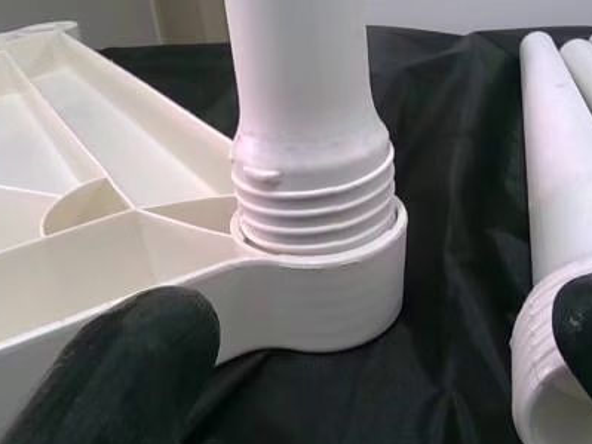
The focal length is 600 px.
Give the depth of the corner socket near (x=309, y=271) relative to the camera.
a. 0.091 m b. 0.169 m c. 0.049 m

b. 0.169 m

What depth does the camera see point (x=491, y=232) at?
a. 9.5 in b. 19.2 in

a. 9.5 in

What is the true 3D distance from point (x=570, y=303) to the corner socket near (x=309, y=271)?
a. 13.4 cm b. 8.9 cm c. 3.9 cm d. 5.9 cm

b. 8.9 cm

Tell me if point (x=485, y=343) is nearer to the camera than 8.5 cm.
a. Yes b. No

b. No

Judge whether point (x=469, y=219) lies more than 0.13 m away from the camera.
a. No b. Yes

b. Yes

